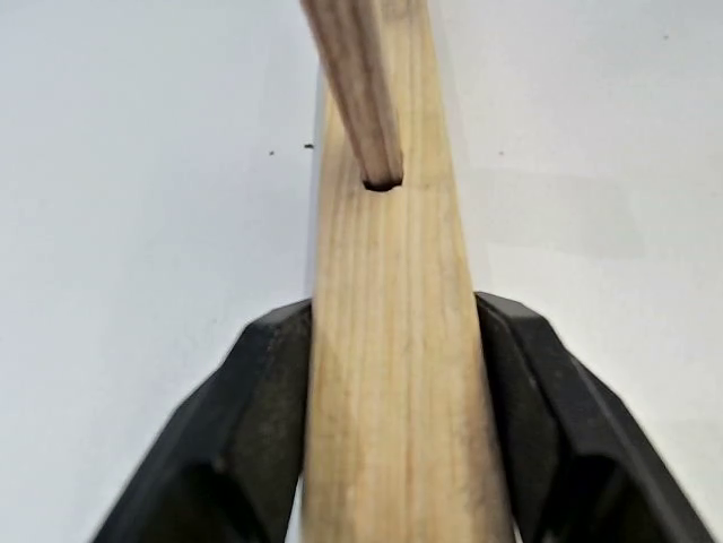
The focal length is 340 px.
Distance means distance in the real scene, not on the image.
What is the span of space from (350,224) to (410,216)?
0.053 feet

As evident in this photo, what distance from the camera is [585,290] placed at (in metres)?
0.103

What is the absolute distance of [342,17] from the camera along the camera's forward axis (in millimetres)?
57

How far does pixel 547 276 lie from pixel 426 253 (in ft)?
0.143

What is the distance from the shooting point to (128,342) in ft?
0.337

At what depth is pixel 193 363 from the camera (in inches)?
3.91

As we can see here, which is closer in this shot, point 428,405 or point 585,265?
point 428,405

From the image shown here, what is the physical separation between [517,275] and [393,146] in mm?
54

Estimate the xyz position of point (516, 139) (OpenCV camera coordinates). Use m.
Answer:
(0.051, -0.054, 0.123)

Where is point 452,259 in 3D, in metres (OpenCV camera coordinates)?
(0.020, -0.008, 0.087)

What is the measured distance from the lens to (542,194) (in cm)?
11.5

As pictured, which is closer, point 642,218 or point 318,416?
point 318,416

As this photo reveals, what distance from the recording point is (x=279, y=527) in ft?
0.210

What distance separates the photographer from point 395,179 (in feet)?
0.306

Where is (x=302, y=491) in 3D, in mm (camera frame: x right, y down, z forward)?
(-15, 42, 71)

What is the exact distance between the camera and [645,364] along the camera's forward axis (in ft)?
0.307

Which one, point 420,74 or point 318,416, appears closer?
point 318,416

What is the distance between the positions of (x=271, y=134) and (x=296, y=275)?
59 millimetres

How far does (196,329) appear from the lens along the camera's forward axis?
0.103m

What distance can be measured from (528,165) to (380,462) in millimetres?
106

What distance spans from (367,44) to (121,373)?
0.106 m
